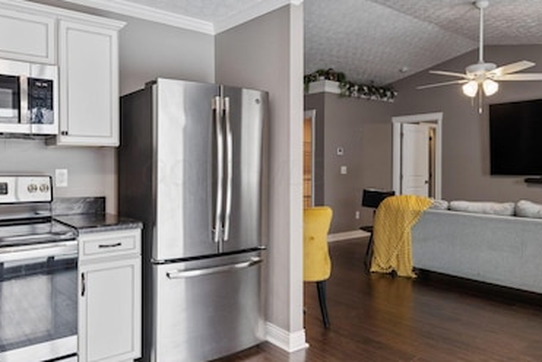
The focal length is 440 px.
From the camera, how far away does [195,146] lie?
8.86ft

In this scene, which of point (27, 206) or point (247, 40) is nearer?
point (27, 206)

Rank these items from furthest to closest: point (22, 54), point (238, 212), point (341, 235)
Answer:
point (341, 235)
point (238, 212)
point (22, 54)

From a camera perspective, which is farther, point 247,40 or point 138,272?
point 247,40

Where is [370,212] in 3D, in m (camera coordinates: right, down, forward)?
(1.68, 0.53, 7.77)

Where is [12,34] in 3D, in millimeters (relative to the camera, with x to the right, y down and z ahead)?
(-1478, -838, 2375)

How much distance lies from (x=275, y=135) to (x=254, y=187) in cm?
41

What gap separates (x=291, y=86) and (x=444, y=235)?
2.63 m

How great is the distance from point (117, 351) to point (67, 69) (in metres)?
1.72

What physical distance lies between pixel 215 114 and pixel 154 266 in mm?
1012

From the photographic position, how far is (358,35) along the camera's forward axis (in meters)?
6.01

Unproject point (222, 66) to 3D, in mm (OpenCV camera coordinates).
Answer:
(-404, -938, 3548)

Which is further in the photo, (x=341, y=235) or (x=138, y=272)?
(x=341, y=235)

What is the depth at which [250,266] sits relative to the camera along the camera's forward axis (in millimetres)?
3006

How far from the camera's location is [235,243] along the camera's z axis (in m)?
2.91

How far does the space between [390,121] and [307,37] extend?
117 inches

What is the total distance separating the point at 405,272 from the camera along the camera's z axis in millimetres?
5004

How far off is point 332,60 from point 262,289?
4.56m

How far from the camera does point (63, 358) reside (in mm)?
2272

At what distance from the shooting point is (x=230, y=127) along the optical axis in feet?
9.24

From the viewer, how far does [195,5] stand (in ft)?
10.3

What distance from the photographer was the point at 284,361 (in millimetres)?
2879

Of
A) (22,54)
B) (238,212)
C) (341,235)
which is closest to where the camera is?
(22,54)
